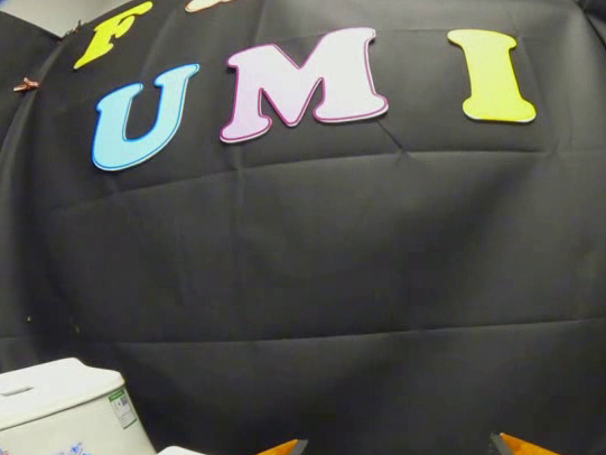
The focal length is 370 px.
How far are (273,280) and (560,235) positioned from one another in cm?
57.5

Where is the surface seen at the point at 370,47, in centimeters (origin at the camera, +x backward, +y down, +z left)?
(-76.2, -49.2, -12.1)

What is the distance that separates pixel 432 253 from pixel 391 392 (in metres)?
0.316

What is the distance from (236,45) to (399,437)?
1.134 m

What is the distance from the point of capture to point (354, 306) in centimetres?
66.1

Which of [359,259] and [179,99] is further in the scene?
[179,99]

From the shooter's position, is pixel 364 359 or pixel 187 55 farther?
pixel 187 55

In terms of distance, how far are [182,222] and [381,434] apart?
0.654 m

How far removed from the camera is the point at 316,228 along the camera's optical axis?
0.709m

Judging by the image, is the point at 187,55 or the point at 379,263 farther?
the point at 187,55

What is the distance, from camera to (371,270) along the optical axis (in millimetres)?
668

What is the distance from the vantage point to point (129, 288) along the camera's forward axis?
0.781 metres

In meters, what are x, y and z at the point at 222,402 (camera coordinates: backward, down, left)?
(-0.681, 0.403, 0.192)

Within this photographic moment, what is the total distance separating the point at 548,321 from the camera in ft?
1.854

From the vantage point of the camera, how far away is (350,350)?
64.4 centimetres

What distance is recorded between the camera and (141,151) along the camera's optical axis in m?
0.855

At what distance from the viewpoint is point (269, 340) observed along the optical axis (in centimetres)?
68.3

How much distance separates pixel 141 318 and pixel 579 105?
112.4cm

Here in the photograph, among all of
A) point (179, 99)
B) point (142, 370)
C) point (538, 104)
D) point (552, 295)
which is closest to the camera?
point (552, 295)

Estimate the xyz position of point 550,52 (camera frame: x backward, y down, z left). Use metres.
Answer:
(-0.661, -0.545, -0.545)

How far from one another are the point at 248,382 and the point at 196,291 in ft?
0.776

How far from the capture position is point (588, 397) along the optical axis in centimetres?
51.4

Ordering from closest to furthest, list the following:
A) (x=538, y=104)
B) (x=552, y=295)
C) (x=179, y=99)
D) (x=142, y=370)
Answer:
(x=552, y=295), (x=538, y=104), (x=142, y=370), (x=179, y=99)
